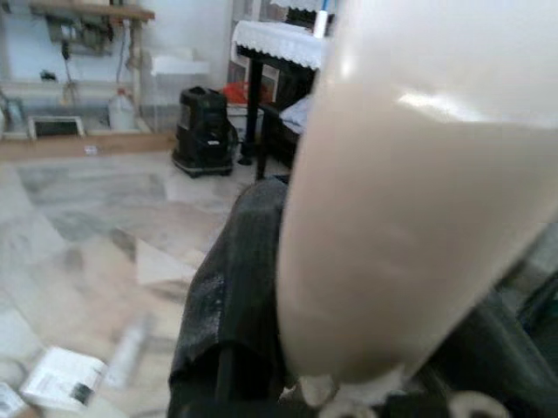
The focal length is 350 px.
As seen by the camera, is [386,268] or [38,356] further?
[38,356]

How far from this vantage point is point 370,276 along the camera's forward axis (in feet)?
0.24

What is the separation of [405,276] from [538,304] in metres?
1.00

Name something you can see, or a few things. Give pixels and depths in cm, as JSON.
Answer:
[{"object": "white paper scrap", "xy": [62, 375], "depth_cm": 80.3}]

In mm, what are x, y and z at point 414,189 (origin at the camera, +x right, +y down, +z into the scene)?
(24, -3, 62)

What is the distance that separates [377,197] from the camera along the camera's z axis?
0.213ft

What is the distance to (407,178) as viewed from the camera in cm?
6.2

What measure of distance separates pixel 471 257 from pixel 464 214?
11mm

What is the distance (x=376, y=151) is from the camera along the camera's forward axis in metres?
0.06

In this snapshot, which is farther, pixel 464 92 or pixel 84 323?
pixel 84 323

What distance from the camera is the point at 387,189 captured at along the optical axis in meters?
0.06

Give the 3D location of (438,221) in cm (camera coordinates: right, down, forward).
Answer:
(2.8, 0.3, 6.4)

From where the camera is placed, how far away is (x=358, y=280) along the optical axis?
7.3 centimetres

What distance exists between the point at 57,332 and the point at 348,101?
111.3 centimetres

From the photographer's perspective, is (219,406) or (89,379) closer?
(219,406)

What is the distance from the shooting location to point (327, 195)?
7.0 cm

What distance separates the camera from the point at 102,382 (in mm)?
837

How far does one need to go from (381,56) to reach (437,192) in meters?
0.03
